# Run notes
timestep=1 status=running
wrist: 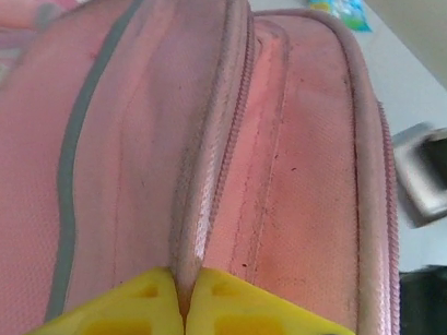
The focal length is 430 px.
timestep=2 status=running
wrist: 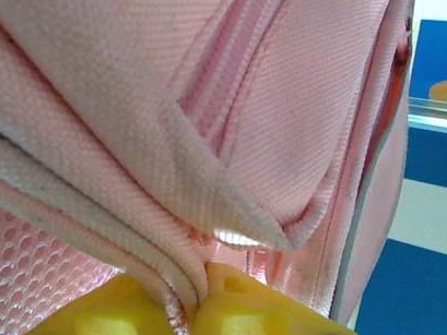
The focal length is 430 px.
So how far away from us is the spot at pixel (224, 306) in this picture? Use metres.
approximately 0.076 metres
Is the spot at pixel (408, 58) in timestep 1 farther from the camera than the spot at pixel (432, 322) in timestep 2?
no
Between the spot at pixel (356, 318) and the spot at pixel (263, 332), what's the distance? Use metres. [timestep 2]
approximately 0.762 metres
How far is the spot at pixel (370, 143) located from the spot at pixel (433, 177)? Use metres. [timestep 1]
approximately 0.093 metres
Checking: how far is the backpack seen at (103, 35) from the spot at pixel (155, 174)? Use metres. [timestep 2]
approximately 0.024 metres
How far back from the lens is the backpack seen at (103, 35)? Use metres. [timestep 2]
approximately 0.057 metres
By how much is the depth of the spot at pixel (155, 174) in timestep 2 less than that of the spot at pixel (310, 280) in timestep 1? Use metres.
0.032 metres
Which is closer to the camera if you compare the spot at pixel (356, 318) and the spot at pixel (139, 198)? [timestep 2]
the spot at pixel (139, 198)
